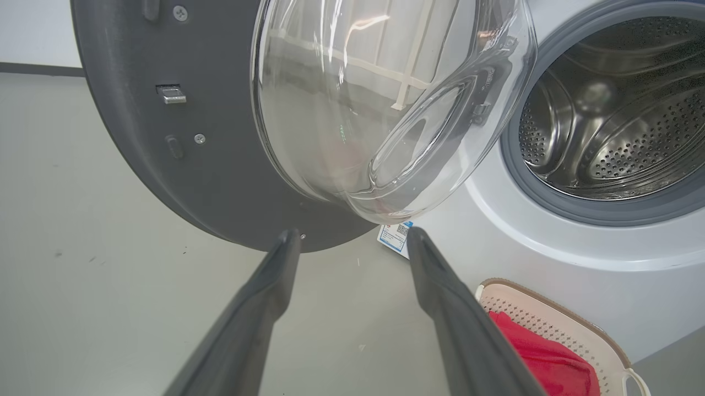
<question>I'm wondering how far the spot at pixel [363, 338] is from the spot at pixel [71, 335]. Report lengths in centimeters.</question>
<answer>They're about 52.3 centimeters apart.</answer>
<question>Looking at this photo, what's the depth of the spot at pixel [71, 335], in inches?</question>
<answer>Approximately 17.4 inches.</answer>
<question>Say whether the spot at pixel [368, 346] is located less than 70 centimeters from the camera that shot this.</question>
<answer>Yes.</answer>
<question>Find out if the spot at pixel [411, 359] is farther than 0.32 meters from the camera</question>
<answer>Yes.</answer>
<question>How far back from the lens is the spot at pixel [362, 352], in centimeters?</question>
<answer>I'd say 50.7 centimeters.</answer>
